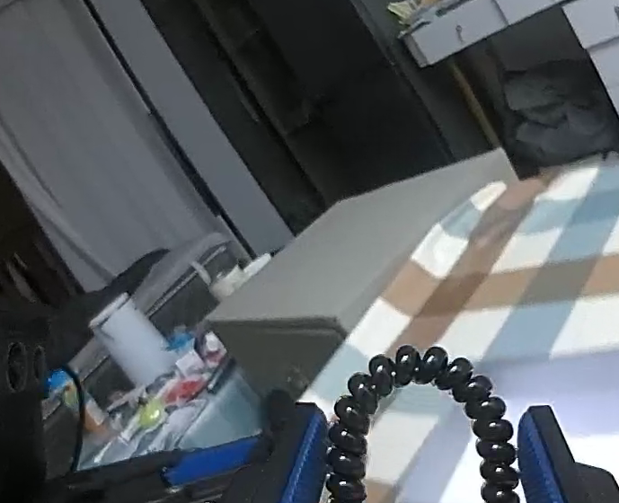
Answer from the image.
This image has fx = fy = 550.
Operator: I'd like the distance from the camera to the surface at (398, 328). Round it. Tell me briefly.
Robot: 54 centimetres, roughly.
Operator: What's the camera depth reading for the surface at (397, 68)? Round it. Tell me briefly.
Robot: I'd say 201 centimetres.
Operator: need distance the surface at (313, 442) to the surface at (215, 245)
Round it. Tell me briefly.
Robot: It comes to 190 centimetres.
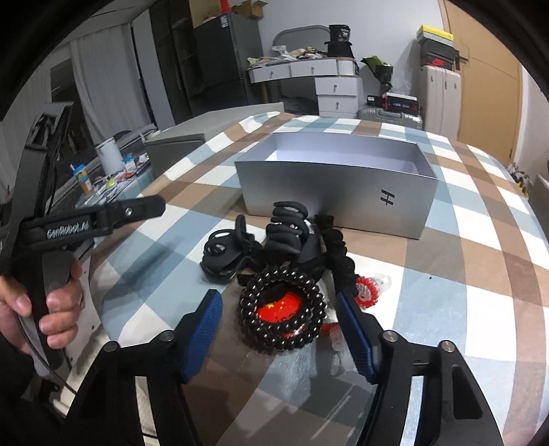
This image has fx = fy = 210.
Operator: I'd like the distance from the camera to the surface at (181, 133). Round it. Tell me briefly.
Robot: 50 centimetres, roughly.
Operator: What's the camera depth reading for the surface at (261, 269)? Round it. Tell me briefly.
Robot: I'd say 16 centimetres.
Operator: need distance the surface at (368, 172) to the surface at (383, 373)
Round it. Tell me briefly.
Robot: It comes to 14 centimetres.
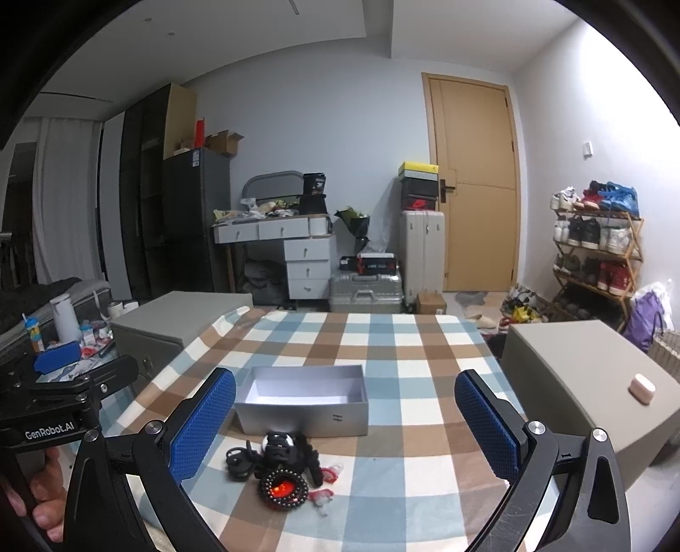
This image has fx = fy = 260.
Operator: I'd like the distance from the camera to the surface at (352, 265). Round it. Tell me briefly.
Robot: 177 centimetres, roughly.
Operator: What's the camera depth reading for the surface at (242, 472)? Round it. Tell me briefly.
Robot: I'd say 24 centimetres.
Operator: need distance the surface at (242, 472) to the surface at (352, 265)
Round it. Tell me briefly.
Robot: It comes to 159 centimetres.
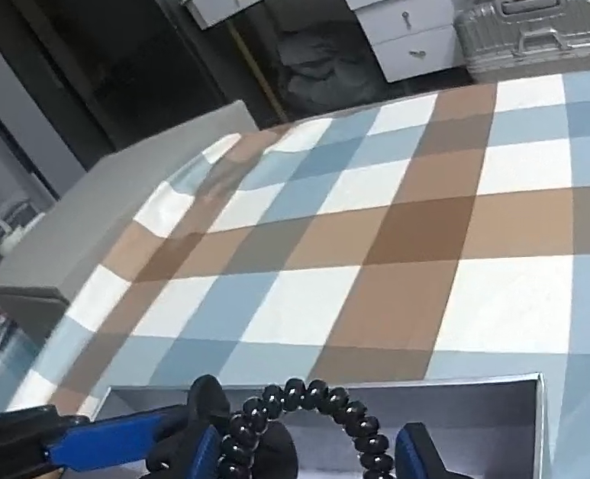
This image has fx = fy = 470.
Operator: I'd like the distance from the camera to the surface at (108, 63). Round it. Tell me briefly.
Robot: 206 centimetres, roughly.
Operator: What's the camera depth reading for the surface at (373, 151)? Round it. Tell me briefly.
Robot: I'd say 41 centimetres.
Operator: need distance the surface at (571, 394) to the surface at (10, 180)
Round it. Tell me briefly.
Robot: It comes to 359 centimetres.
